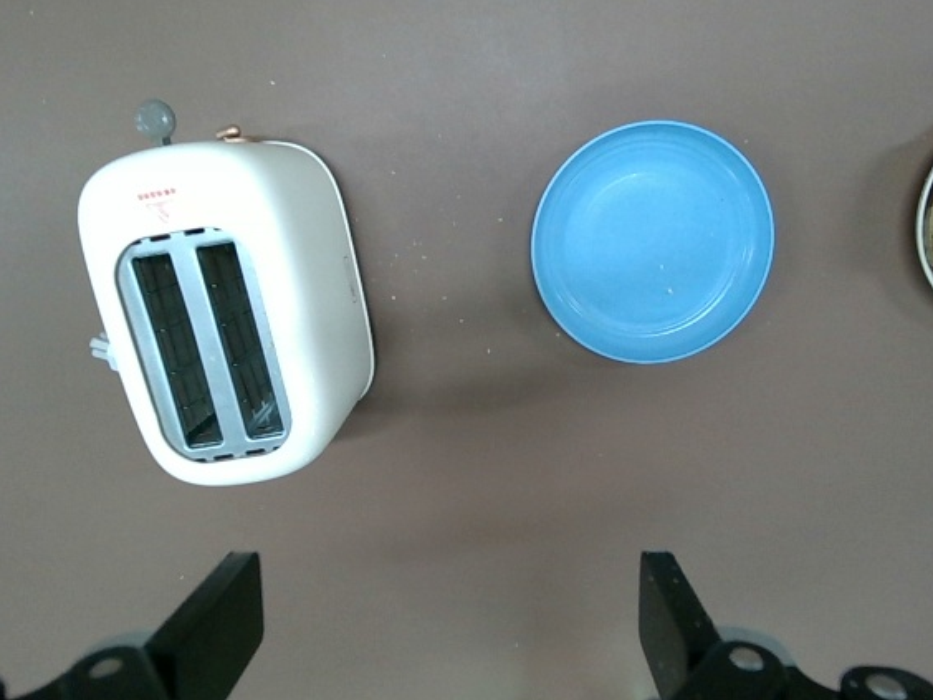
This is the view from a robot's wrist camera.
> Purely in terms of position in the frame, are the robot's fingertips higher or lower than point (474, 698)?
Higher.
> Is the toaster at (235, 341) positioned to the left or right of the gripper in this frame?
Left.
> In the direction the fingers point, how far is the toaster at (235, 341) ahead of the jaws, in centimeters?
26.8 cm.
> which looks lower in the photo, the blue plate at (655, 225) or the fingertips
The fingertips.
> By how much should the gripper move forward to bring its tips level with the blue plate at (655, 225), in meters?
0.385 m.
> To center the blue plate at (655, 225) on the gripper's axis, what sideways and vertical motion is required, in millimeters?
Right 146 mm; up 110 mm.
